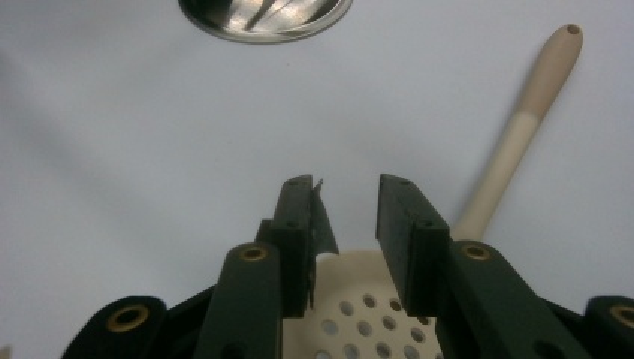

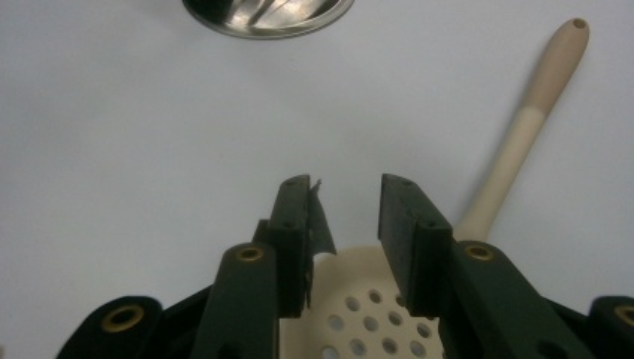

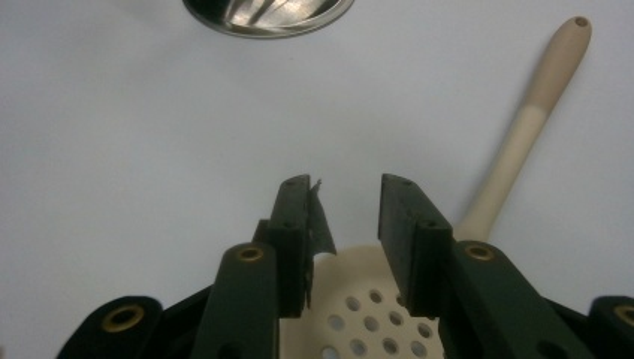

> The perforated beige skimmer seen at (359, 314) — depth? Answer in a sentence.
The z-distance from the camera to the perforated beige skimmer seen at (359, 314) is 5.0 inches.
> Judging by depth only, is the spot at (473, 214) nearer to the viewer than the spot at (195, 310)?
Nope
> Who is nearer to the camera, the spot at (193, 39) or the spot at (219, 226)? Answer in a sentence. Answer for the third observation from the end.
Between the spot at (193, 39) and the spot at (219, 226), the one closer to the camera is the spot at (219, 226).
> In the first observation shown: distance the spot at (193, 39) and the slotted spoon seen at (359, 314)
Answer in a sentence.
The straight-line distance between the spot at (193, 39) and the slotted spoon seen at (359, 314) is 8.9 inches.
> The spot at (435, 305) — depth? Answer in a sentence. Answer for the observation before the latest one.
The range from the camera to the spot at (435, 305) is 3.0 inches.
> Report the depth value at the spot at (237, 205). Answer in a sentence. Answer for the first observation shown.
The photo places the spot at (237, 205) at a depth of 7.2 inches.
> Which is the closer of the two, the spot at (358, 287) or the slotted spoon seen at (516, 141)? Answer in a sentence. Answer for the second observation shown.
Of the spot at (358, 287) and the slotted spoon seen at (516, 141), the lower depth value goes to the spot at (358, 287).
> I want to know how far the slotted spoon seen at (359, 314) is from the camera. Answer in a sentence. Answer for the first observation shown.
The camera is separated from the slotted spoon seen at (359, 314) by 5.1 inches.
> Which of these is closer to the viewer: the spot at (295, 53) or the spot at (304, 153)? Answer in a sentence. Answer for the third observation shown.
Comparing the spot at (295, 53) and the spot at (304, 153), the smaller distance from the camera belongs to the spot at (304, 153).
